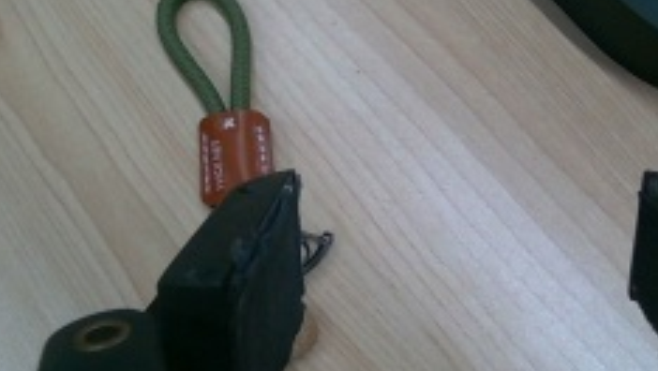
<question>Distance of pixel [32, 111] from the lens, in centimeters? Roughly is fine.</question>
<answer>25</answer>
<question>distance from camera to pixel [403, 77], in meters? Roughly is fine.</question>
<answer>0.23</answer>
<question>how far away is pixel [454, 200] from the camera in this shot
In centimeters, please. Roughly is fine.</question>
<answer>21</answer>
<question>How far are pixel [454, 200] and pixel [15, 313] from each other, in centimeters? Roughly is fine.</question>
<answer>15</answer>
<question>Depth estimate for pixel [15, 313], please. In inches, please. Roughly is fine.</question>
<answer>9</answer>
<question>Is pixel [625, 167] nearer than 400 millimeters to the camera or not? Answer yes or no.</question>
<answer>yes</answer>
